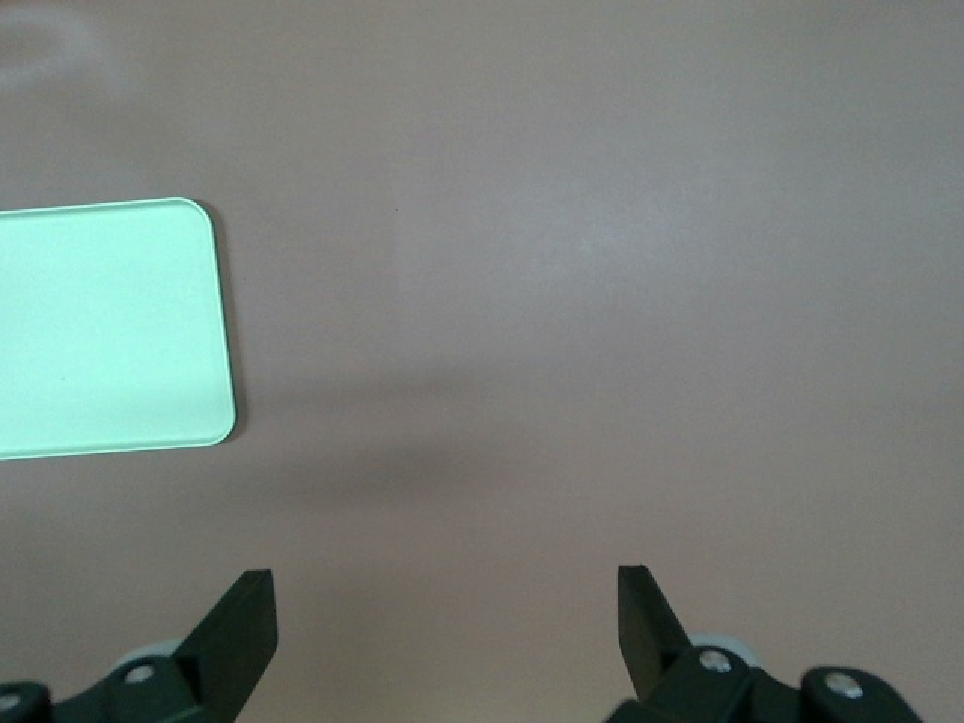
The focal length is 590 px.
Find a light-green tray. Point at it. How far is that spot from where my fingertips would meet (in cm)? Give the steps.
Where the fingertips would meet: at (447, 576), depth ≈ 16.4 cm
Light-green tray: at (115, 365), depth ≈ 63.1 cm
Forward = object depth - fingertip depth = 63.1 - 16.4 = 46.7 cm
Right of the fingertips ≈ -39.3 cm
Down from the fingertips ≈ -5.8 cm
Total distance = √(forward² + right² + down²) = √(46.7² + (-39.3)² + (-5.8)²) = 61.3 cm
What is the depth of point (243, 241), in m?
0.620
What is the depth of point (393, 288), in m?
0.623
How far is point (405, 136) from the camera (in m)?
0.603
